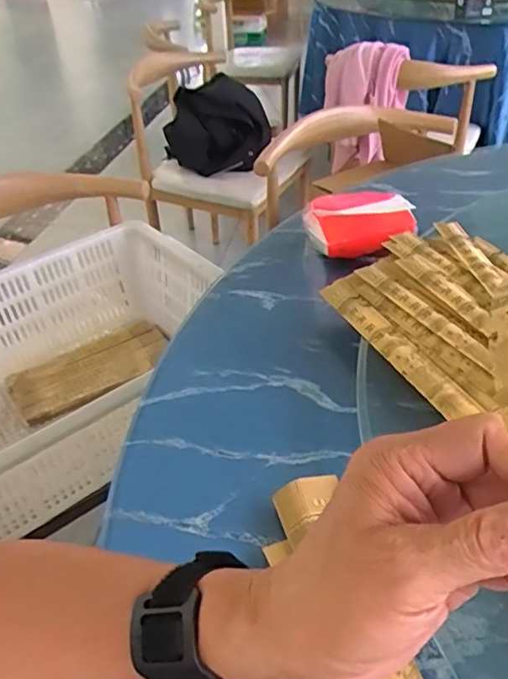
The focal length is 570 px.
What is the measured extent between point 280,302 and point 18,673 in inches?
16.48

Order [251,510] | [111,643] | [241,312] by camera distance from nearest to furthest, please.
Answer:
[111,643] → [251,510] → [241,312]

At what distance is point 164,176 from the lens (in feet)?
5.535

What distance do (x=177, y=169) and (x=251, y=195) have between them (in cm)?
29.4

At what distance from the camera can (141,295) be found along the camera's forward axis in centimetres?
112.9

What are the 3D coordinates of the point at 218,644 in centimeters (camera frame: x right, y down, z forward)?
(-1.5, 12.7, 23.9)

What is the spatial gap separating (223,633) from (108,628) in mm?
67

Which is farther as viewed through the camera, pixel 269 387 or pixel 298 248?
pixel 298 248

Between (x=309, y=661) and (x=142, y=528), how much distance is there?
22.2 centimetres

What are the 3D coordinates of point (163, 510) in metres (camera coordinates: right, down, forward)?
(-0.067, 0.126, 0.424)

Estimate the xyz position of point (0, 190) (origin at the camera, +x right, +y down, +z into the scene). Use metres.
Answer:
(-0.441, -0.259, 0.997)

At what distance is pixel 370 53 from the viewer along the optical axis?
5.009 ft

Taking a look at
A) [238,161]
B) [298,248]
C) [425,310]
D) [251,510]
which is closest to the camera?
[251,510]

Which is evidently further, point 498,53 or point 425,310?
point 498,53

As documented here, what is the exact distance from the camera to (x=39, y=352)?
3.429ft

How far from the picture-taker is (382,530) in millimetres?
216

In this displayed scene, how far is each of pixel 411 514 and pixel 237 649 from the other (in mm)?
90

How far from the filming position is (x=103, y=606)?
0.929ft

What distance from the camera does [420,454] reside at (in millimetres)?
230

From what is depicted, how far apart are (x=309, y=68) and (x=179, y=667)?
2.581m

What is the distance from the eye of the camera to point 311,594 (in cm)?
22.0

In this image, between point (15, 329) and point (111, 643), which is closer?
point (111, 643)

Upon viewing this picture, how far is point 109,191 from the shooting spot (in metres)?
1.029
